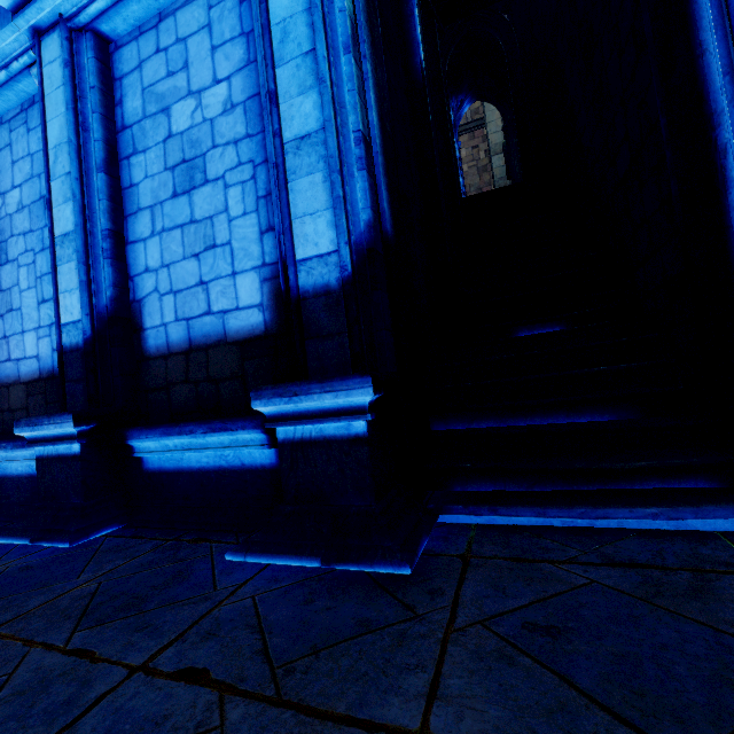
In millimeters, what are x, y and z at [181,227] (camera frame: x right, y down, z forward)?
(-1993, -1499, 3949)

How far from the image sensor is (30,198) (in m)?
4.96

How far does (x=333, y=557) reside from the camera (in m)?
2.29

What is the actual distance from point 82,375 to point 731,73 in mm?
5918

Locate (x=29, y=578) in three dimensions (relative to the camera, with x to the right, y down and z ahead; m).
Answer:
(-2.49, 1.56, 2.71)

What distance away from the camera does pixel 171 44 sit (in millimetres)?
4031

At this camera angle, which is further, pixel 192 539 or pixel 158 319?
pixel 158 319

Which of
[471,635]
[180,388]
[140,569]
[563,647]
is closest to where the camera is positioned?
[563,647]

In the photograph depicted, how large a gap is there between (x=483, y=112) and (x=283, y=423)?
20285 millimetres

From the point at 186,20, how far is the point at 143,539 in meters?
5.32

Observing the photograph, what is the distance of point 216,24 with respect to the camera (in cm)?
381

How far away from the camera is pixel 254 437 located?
324 cm

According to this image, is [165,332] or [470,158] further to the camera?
[470,158]

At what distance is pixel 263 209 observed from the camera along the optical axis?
11.7ft

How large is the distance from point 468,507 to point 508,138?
51.2ft

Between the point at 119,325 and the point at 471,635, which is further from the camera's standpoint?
the point at 119,325

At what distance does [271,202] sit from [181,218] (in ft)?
3.78

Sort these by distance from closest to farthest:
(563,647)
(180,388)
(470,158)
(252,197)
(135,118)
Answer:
(563,647) → (252,197) → (180,388) → (135,118) → (470,158)

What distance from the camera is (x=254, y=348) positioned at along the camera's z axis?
3590 millimetres

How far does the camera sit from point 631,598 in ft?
5.59

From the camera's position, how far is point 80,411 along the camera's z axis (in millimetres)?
3602

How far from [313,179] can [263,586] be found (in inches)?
115

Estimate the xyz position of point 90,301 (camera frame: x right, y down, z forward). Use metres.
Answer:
(-3.00, -0.72, 3.98)
